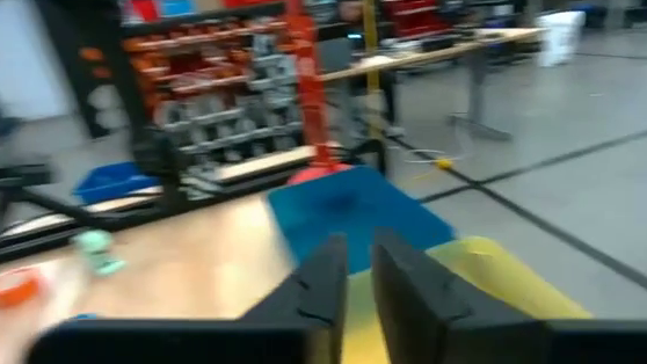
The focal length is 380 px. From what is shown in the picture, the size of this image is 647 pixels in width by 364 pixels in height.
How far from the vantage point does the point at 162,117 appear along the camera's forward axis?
250.5 cm

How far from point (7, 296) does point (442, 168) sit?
2.801 m

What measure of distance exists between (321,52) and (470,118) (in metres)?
1.876

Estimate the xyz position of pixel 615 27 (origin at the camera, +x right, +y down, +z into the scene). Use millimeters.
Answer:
(4428, -2351, 5683)

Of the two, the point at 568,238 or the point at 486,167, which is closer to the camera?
the point at 568,238

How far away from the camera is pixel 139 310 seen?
1.661ft

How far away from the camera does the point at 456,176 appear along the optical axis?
2.794 metres

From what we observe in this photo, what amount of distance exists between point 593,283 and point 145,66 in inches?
107.58

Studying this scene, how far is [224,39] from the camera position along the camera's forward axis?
2.369 metres

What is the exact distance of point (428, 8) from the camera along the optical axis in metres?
5.049

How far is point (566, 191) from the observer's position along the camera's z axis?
239.1 cm

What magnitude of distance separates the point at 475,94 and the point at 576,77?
81.42 inches

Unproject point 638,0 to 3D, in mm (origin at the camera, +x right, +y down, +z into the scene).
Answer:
(4662, -2688, 5552)

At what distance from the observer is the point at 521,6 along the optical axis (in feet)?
16.496

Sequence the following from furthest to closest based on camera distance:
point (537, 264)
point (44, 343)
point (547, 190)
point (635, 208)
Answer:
point (547, 190), point (635, 208), point (537, 264), point (44, 343)

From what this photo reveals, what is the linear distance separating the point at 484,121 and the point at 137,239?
364.3 centimetres

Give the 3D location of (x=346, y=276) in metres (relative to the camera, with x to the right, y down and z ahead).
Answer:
(0.005, 0.020, 0.079)

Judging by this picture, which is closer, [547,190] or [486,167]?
[547,190]

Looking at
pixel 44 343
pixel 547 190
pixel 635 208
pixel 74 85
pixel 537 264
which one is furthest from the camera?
pixel 74 85

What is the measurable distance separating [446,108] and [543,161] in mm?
1625

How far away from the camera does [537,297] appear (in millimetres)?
369

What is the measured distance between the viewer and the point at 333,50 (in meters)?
2.451

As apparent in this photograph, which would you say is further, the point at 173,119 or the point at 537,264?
the point at 173,119
